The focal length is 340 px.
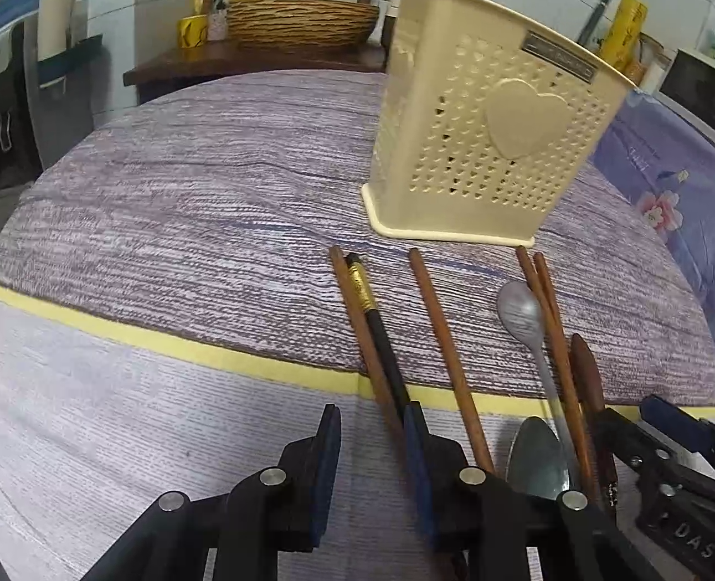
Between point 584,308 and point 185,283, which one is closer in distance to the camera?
point 185,283

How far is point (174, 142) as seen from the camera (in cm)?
26.9

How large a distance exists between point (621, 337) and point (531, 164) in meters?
0.143

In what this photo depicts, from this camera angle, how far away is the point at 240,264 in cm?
17.9

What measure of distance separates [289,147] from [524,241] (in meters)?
0.211

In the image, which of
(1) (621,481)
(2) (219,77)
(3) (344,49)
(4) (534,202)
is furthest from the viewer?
(3) (344,49)

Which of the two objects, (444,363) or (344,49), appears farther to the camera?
(344,49)

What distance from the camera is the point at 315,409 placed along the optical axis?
13.4 cm

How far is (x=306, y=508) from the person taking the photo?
6.4cm

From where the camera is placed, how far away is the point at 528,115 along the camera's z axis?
0.493ft

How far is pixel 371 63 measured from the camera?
61.9 centimetres

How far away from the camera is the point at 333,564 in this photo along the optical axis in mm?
93

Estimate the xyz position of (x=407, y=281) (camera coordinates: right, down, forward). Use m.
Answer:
(0.028, -0.005, 0.191)

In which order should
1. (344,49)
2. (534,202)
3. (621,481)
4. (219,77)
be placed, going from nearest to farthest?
(621,481) → (534,202) → (219,77) → (344,49)

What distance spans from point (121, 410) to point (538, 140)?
0.254 meters

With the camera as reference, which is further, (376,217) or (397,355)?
(376,217)

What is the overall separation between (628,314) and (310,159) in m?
0.293

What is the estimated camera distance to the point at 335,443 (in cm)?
10.0

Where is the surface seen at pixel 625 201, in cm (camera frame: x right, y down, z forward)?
(39.9, -14.9, 38.4)

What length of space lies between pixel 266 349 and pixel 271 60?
685mm

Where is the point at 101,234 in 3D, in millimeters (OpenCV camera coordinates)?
(-173, -43, 180)

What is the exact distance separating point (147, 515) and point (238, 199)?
20.1 cm

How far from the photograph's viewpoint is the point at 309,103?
0.364m
